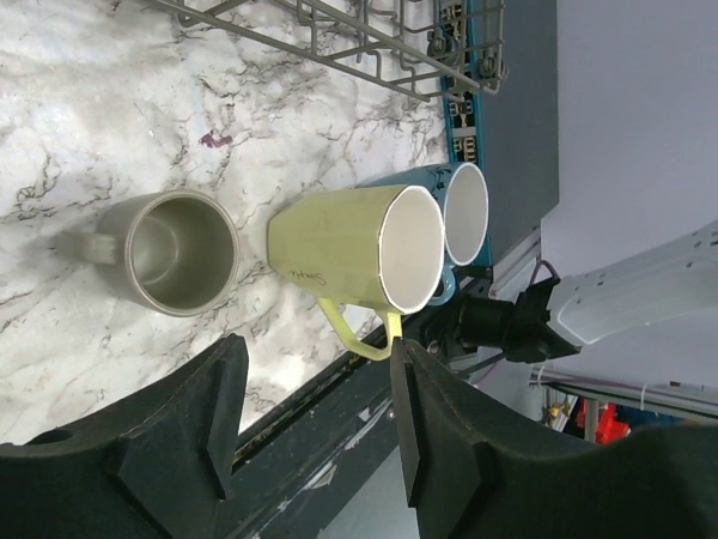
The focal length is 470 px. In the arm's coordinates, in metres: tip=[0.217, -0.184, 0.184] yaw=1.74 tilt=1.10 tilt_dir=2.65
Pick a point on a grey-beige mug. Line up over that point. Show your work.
Grey-beige mug: pixel (165, 248)
Where the gripper would land: (87, 304)
Error right in the image ≈ 0.042 m
Error up in the image ≈ 0.031 m
Image right, in the arm's axes = (cos(yaw), sin(yaw)) = (cos(1.74), sin(1.74)) = (-0.168, 0.986)
Image up, in the arm's axes = (-sin(yaw), cos(yaw)) = (-0.986, -0.168)
Move = error right × image right + error up × image up = 0.042 × (-0.168, 0.986) + 0.031 × (-0.986, -0.168) = (-0.038, 0.036) m
Target = tip + move = (0.217, -0.184) + (-0.038, 0.036) = (0.179, -0.148) m
Distance to move = √((-0.038)² + 0.036²) = 0.052 m
Already lined up (within 0.02 m)? 0.052 ≥ 0.02, so no
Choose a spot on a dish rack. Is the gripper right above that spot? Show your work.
Dish rack: pixel (445, 43)
Where the gripper would land: (87, 304)
Error right in the image ≈ 0.321 m
Error up in the image ≈ 0.229 m
Image right, in the arm's axes = (cos(yaw), sin(yaw)) = (cos(1.74), sin(1.74)) = (-0.168, 0.986)
Image up, in the arm's axes = (-sin(yaw), cos(yaw)) = (-0.986, -0.168)
Move = error right × image right + error up × image up = 0.321 × (-0.168, 0.986) + 0.229 × (-0.986, -0.168) = (-0.280, 0.278) m
Target = tip + move = (0.217, -0.184) + (-0.280, 0.278) = (-0.063, 0.094) m
Distance to move = √((-0.280)² + 0.278²) = 0.395 m
Lined up (within 0.02 m)? 0.395 ≥ 0.02, so no
